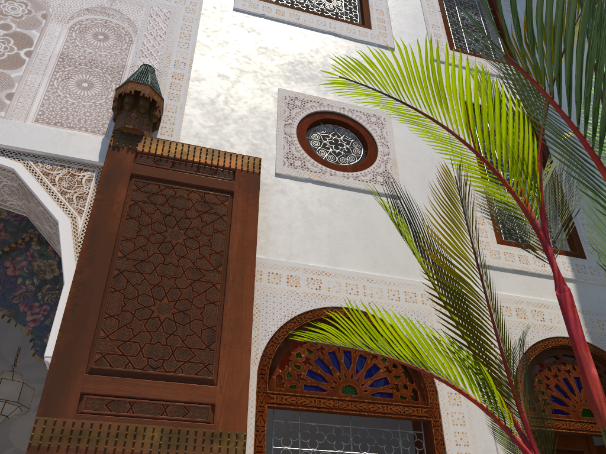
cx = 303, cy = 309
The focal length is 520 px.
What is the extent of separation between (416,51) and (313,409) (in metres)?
2.25

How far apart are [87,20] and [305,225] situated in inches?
55.4

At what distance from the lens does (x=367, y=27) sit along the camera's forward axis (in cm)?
292

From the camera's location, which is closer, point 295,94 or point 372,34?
point 295,94

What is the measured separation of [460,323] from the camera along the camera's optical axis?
1.13 m

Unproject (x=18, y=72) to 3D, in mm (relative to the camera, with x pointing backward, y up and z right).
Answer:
(-2077, 948, -1142)

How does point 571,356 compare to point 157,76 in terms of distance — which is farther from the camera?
point 157,76

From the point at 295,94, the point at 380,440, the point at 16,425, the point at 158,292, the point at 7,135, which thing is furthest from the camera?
the point at 380,440

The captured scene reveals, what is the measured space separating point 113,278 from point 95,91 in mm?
961

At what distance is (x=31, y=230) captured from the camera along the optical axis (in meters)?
2.05

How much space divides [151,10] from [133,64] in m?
0.42

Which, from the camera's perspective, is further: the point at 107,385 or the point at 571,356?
the point at 571,356

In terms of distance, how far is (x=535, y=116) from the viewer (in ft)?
3.84

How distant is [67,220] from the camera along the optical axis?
1.79 m

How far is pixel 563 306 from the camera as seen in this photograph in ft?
4.31

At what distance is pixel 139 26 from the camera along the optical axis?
2.41 metres

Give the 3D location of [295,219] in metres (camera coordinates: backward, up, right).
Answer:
(-2.07, 0.36, -0.03)

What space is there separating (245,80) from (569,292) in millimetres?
1774

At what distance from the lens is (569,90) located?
1.01m

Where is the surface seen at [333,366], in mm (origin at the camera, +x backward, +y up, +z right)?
(-1800, -202, 106)

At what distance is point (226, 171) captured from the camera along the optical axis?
2.01m

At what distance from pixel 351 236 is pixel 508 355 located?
40.9 inches

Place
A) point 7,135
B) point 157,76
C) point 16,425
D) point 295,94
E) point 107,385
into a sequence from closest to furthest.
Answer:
point 107,385 → point 7,135 → point 157,76 → point 295,94 → point 16,425
